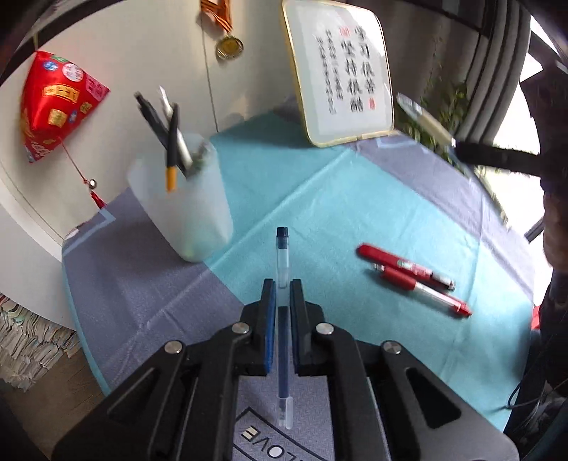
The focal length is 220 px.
Give the depth of the blue pen @ x=283, y=319 relative to the camera. A rough figure will do. It's 4 inches away.
If I drew a straight line from the frosted pen cup @ x=185, y=212 to the blue pen @ x=283, y=319, how long would it be? A rough figure will do. Roughly 4 inches.
How far away does the counter @ x=355, y=212 sit from the point where this was shot? A rough figure will do. It's 9 inches away.
Give me the depth of the surface at x=174, y=283. A rough figure will do. It's about 7 inches away.
Farther one, the frosted pen cup @ x=185, y=212 or the surface at x=431, y=81? The surface at x=431, y=81, it's more distant.
What distance separates the surface at x=329, y=67 from the camera? A rough figure will do. That's 9 inches.
Who is nearer to the camera, the surface at x=109, y=236 or the surface at x=141, y=171? The surface at x=141, y=171, by the look of it.
